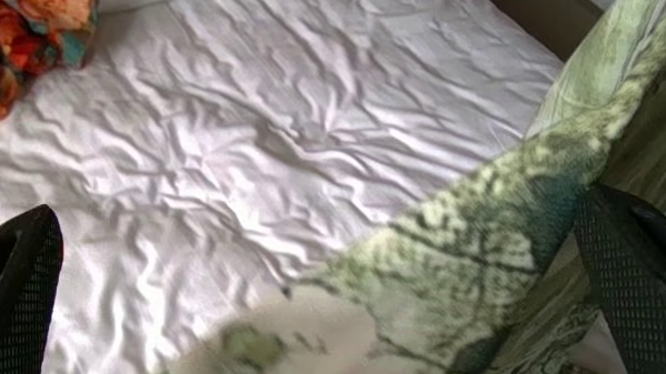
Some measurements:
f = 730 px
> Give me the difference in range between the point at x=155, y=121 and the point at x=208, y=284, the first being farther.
14.1 centimeters
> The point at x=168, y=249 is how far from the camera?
76.7 centimeters
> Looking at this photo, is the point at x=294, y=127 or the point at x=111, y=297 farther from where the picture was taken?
the point at x=294, y=127
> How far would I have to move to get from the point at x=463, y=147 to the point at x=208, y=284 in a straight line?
38.0 centimeters
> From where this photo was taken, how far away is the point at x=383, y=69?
100.9 centimeters
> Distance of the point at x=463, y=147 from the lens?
93.1 centimeters
